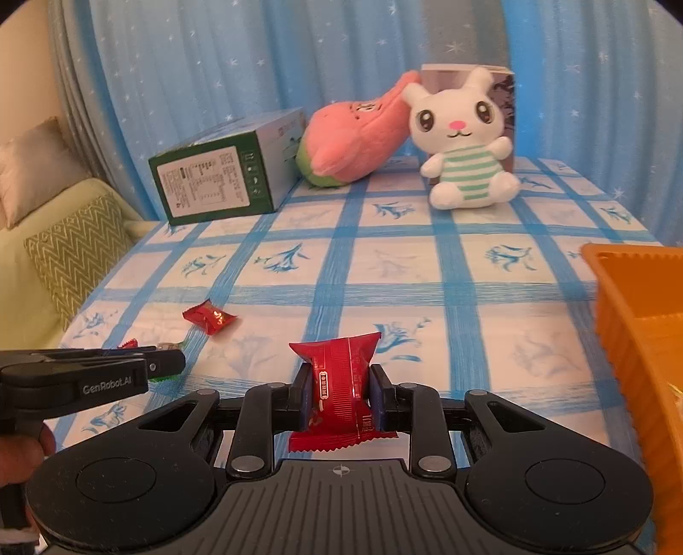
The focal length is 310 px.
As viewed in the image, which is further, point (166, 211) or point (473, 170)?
point (166, 211)

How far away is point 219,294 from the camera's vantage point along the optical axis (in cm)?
31.9

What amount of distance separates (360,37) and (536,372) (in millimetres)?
719

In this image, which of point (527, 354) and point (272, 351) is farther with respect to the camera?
point (272, 351)

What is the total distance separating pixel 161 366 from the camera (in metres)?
0.189

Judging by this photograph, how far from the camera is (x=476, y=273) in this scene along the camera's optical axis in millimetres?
287

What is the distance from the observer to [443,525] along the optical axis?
0.040m

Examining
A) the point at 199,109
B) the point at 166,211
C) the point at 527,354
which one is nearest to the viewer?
the point at 527,354

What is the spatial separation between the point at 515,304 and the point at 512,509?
0.244 metres

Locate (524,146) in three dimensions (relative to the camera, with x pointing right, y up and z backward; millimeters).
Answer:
(397, 322, -554)

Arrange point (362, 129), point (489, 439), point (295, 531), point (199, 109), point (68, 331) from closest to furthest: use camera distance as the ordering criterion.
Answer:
point (295, 531) → point (489, 439) → point (68, 331) → point (362, 129) → point (199, 109)

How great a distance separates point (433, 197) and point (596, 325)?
0.784 ft

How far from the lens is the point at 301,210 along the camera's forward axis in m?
0.445

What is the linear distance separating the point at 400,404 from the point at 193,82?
1014 millimetres

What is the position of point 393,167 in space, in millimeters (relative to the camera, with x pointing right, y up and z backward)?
(95, 230, -537)

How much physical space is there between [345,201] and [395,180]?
0.337 feet

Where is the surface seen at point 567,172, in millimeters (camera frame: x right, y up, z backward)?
(440, 240, -473)

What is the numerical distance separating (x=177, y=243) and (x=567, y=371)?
0.499 metres

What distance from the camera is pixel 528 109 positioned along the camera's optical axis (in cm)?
50.5

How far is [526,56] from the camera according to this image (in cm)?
43.3

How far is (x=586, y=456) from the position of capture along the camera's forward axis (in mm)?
48

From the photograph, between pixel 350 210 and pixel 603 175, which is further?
pixel 603 175

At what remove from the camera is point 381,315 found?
267mm
